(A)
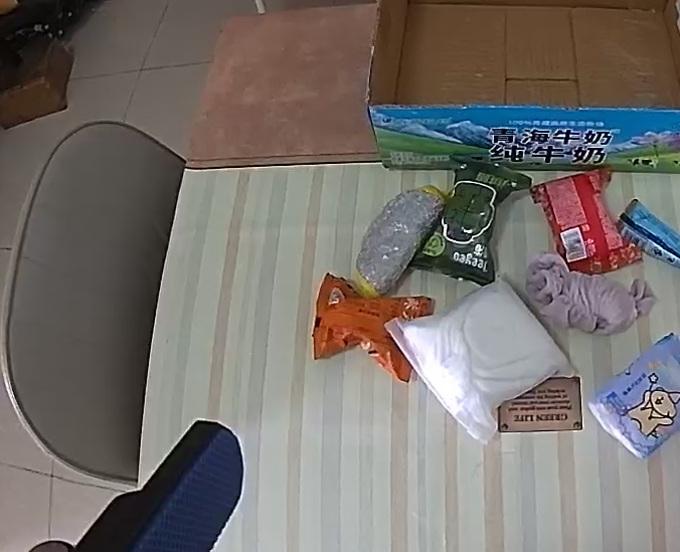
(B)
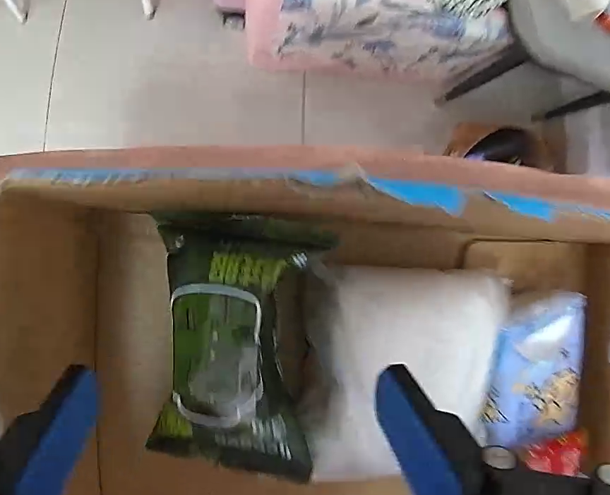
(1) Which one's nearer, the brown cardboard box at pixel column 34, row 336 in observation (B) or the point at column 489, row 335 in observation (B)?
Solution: brown cardboard box at pixel column 34, row 336 in observation (B)
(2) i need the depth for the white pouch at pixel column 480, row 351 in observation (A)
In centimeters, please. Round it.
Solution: 49
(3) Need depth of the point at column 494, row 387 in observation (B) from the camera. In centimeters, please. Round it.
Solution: 21
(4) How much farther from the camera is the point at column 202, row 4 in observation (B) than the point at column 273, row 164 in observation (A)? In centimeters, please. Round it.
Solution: 23
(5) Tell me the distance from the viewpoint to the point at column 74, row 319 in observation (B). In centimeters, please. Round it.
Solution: 17
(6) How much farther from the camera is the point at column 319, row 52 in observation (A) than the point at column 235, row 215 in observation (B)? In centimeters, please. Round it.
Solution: 54
